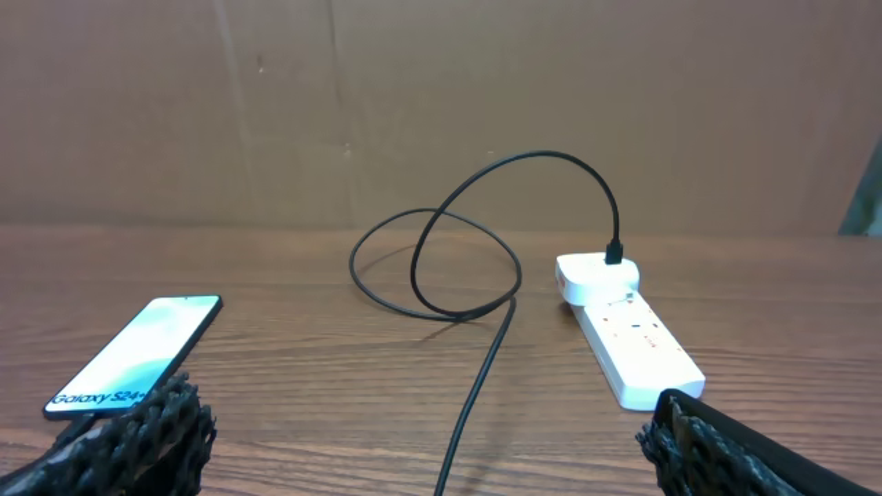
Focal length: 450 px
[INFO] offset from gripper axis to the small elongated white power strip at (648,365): 0.16 meters right / 0.15 meters down
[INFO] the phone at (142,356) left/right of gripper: left
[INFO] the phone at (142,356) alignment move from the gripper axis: 0.26 meters left / 0.17 meters down
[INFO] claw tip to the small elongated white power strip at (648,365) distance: 0.29 meters
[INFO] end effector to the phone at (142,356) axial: 0.24 meters
